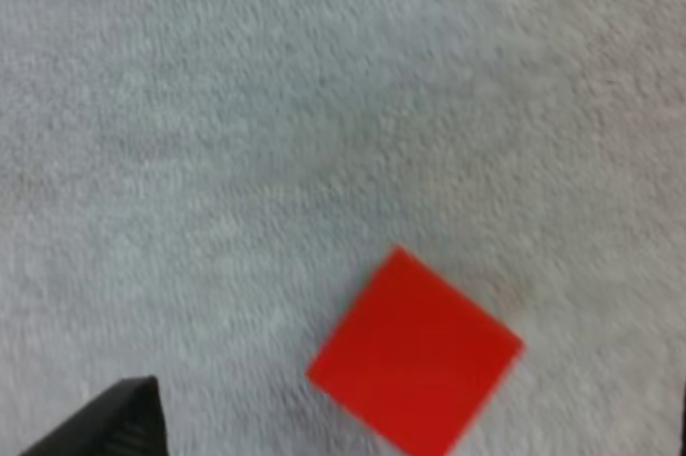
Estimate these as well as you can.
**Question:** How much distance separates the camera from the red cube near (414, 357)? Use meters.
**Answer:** 0.194

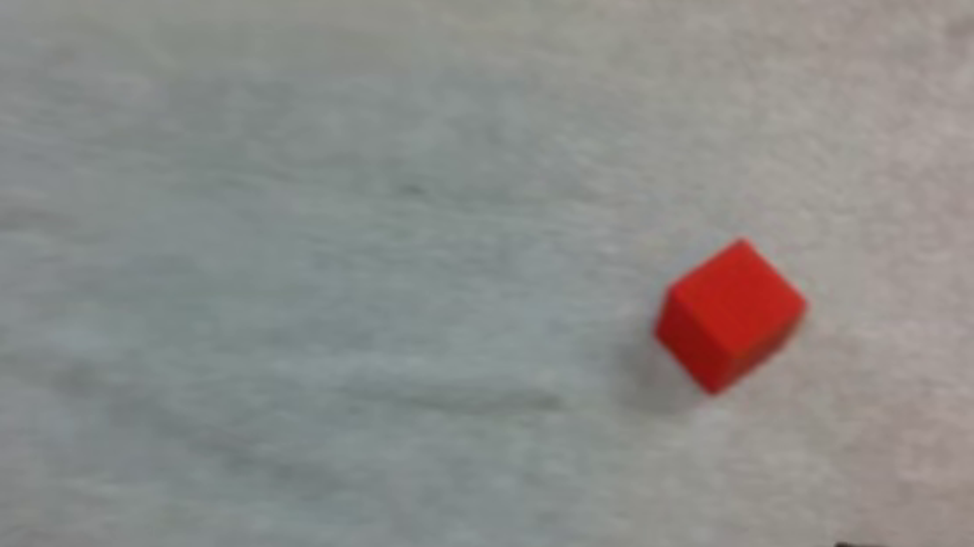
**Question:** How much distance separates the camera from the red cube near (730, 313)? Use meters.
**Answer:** 0.424

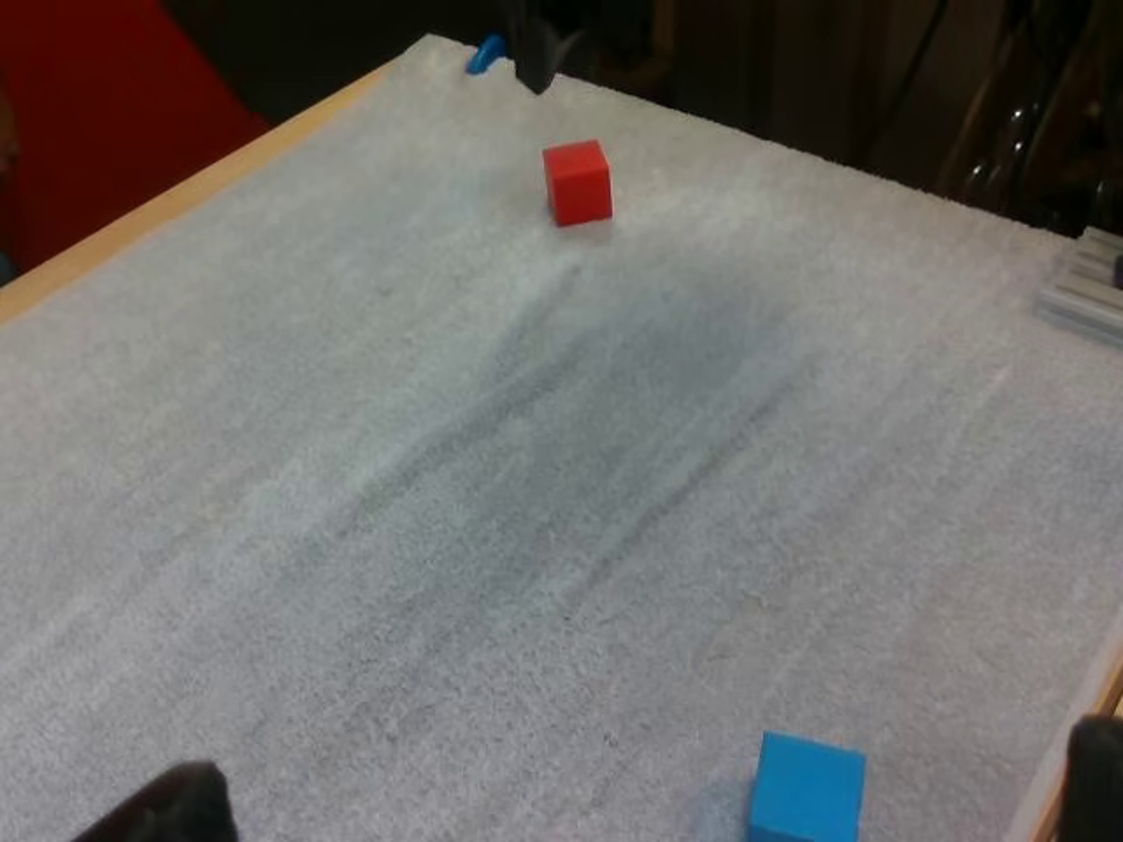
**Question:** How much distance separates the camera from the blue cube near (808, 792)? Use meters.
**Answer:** 0.383

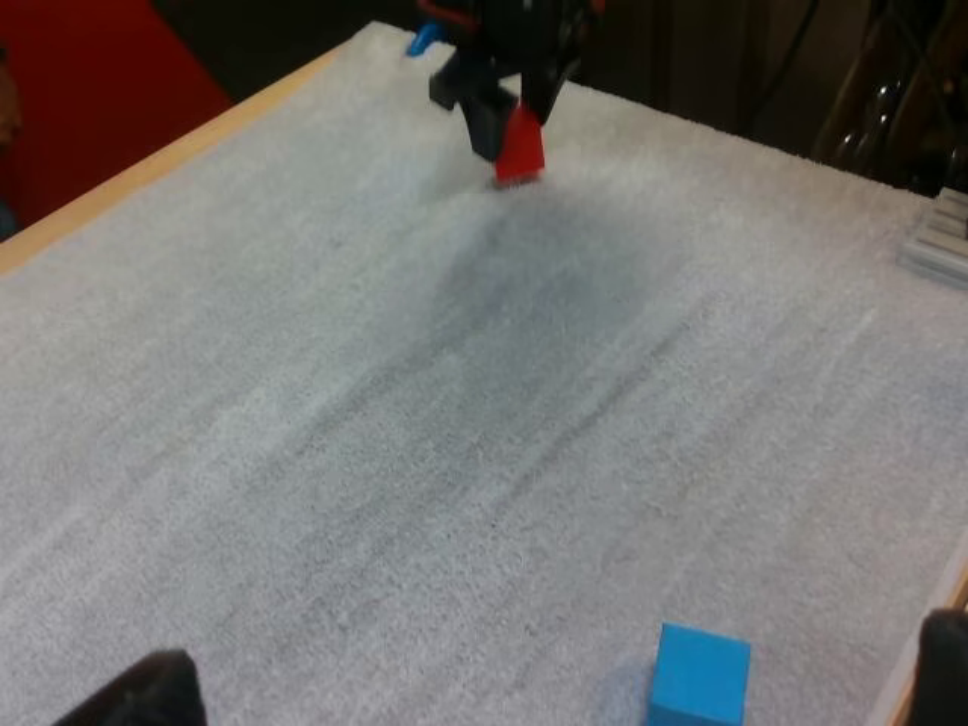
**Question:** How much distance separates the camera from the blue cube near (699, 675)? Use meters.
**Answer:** 0.383

